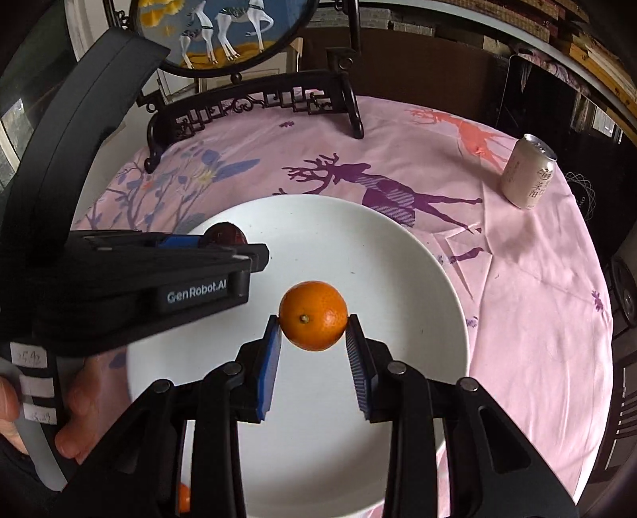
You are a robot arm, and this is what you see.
Operator: Say the depth of the surface at x=179, y=97. Report lengths in mm. Answer in a sentence.
Robot: The photo places the surface at x=179, y=97 at a depth of 1007 millimetres.
Operator: Check whether the distance from the camera to the orange located at x=313, y=316 is below 140 millimetres.
Robot: yep
Operator: Which is farther out, the surface at x=212, y=262 or the surface at x=403, y=144? Answer in a sentence.
Robot: Ranking the surface at x=212, y=262 and the surface at x=403, y=144 by depth, the farther comes out as the surface at x=403, y=144.
Operator: Could you tell me how far apart the surface at x=403, y=144 and the orange located at x=313, y=316 really are in mm? Answer in a sentence.
Robot: The distance from the surface at x=403, y=144 to the orange located at x=313, y=316 is 313 millimetres.
Operator: please estimate depth for the surface at x=484, y=119
Report lengths in mm. Answer in a sentence.
Robot: From the viewpoint of this photo, the surface at x=484, y=119 is 668 millimetres away.
Operator: Camera-to-surface at x=502, y=232 range in mm? Answer in a sentence.
Robot: The photo places the surface at x=502, y=232 at a depth of 212 millimetres.
Operator: Looking at this photo, what's the depth of the surface at x=207, y=366 in mm? Answer in a sentence.
Robot: The distance between the lens and the surface at x=207, y=366 is 165 millimetres.
Operator: Depth reading at the surface at x=417, y=308 in mm? Answer in a sentence.
Robot: Measured from the camera, the surface at x=417, y=308 is 167 millimetres away.
